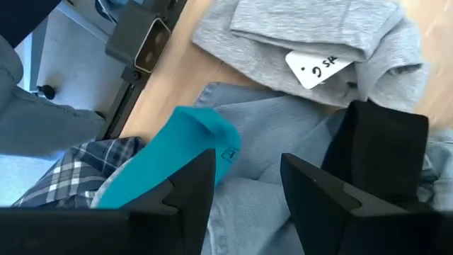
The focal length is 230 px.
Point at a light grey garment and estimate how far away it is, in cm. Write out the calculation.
Position in the image: (250, 30)
Opposite edges: (193, 42), (421, 57)
Size in pixels = sqrt((421 - 193)^2 + (57 - 42)^2) = 228 px
True size: about 17.6 cm
Depth = focal length * true size / size in pixels = 230 * 17.6 / 228 = 17.8 cm
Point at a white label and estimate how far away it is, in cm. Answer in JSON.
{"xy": [313, 67], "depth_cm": 18.5}
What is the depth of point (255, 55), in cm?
19.2
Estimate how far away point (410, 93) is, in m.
0.175
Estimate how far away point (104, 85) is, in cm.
86.0
